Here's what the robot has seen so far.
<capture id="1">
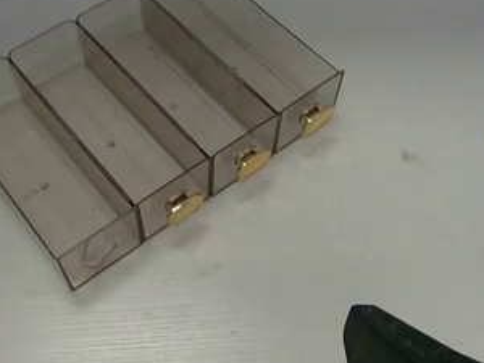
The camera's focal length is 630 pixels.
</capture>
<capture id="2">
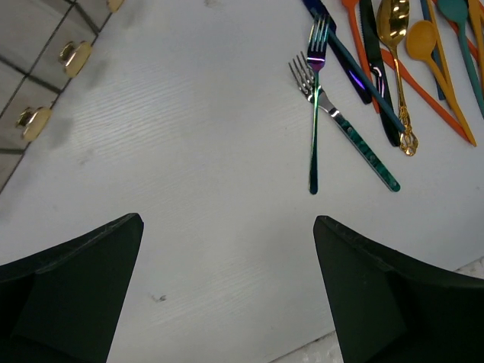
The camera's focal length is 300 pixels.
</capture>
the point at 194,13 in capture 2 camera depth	13.6 in
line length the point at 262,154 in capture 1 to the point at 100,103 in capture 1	7.3 in
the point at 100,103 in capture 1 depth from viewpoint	25.7 in
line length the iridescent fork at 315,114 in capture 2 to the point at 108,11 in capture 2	10.2 in
